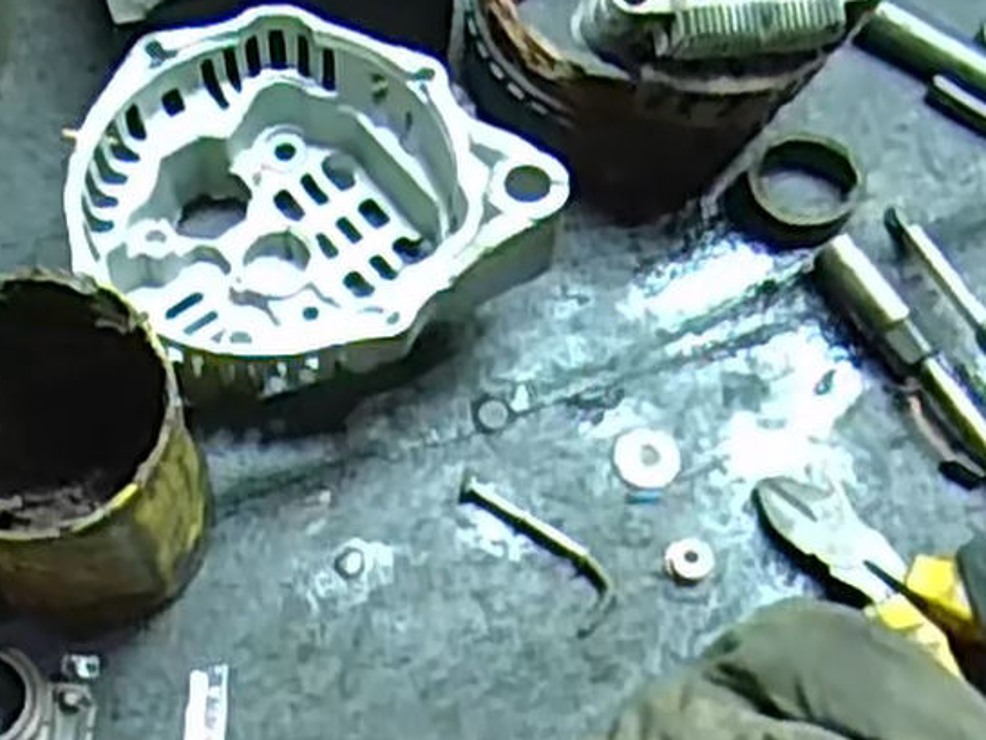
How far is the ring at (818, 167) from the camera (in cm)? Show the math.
Edge pixels: (758, 215), (856, 161)
Physical span ≈ 3.9 cm
Apparent span = √((856 − 758)² + (215 − 161)²) = 112 px
Focal length ≈ 1400 px
Distance from the camera = focal length × physical span / apparent span = 1400 × 3.9 / 112 = 48.8 cm
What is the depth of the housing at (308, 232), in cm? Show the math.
Edge pixels: (61, 196), (569, 196)
Physical span ≈ 16.7 cm
Apparent span = 569 − 61 = 508 px
Distance from the camera = focal length × physical span / apparent span = 1400 × 16.7 / 508 = 46.0 cm
